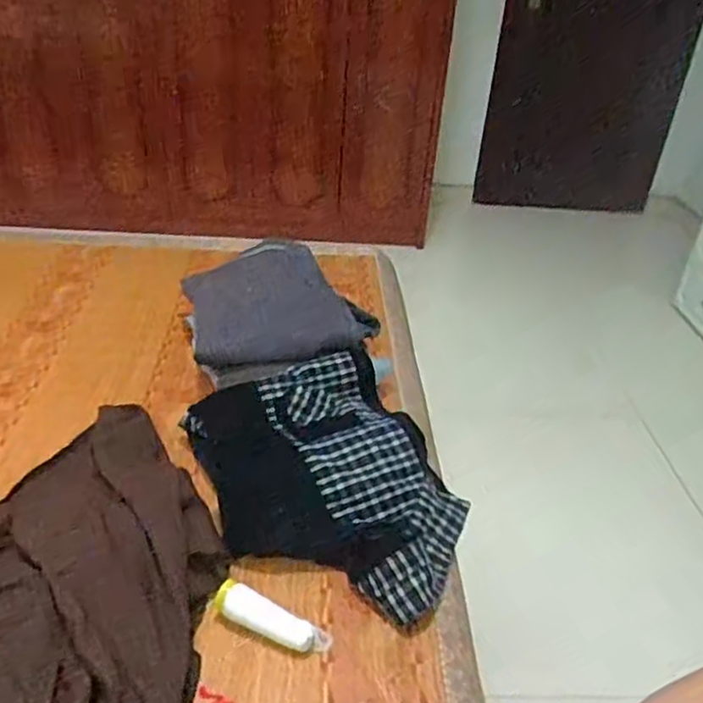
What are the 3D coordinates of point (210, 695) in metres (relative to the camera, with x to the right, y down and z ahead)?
(-0.149, 0.363, 0.713)

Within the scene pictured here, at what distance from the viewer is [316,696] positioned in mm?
717

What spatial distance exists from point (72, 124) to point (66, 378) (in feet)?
4.349

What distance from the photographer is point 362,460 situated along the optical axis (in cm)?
91.8

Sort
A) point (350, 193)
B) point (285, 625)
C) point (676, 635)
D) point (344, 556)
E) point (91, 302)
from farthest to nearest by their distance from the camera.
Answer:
point (350, 193) → point (91, 302) → point (676, 635) → point (344, 556) → point (285, 625)

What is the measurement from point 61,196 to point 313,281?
1439 millimetres

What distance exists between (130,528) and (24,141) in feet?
5.987

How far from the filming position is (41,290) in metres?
1.368

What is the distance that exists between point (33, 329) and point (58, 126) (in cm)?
114.6

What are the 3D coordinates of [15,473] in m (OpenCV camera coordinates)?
(-0.474, 0.172, 0.955)

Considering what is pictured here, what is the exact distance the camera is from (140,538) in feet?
2.523

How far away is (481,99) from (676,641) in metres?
2.013

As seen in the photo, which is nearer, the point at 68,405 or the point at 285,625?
the point at 285,625

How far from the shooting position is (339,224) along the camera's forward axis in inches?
93.16

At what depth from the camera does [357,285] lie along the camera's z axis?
4.841ft

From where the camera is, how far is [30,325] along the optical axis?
1.278 meters

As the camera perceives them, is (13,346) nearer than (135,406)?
No

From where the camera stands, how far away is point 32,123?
7.036 feet

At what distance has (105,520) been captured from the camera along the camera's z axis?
2.529 feet

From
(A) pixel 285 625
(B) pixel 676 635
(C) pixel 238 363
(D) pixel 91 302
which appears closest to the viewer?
(A) pixel 285 625

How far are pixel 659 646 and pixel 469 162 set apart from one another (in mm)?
1939

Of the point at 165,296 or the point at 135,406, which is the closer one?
the point at 135,406

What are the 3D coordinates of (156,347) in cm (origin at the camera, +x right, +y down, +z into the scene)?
(-35.3, -0.7, 122.3)
